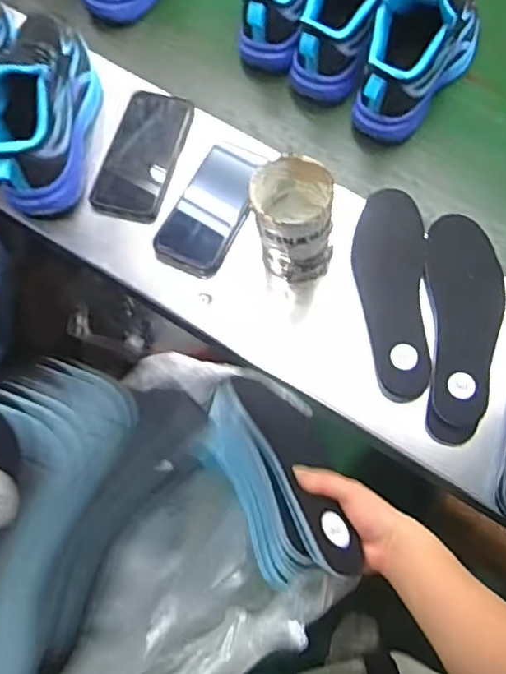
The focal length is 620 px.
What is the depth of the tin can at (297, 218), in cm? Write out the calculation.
Edge pixels: (291, 155), (291, 282)
Actual size across the view ≈ 13.6 cm
Apparent size = 282 - 155 = 127 px
Distance from the camera = focal length * actual size / apparent size = 620 * 13.6 / 127 = 66.4 cm
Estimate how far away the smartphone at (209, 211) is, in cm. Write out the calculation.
Edge pixels: (243, 149), (179, 269)
Actual size across the view ≈ 15.4 cm
Apparent size = sqrt((243 - 179)^2 + (269 - 149)^2) = 136 px
Distance from the camera = focal length * actual size / apparent size = 620 * 15.4 / 136 = 70.2 cm
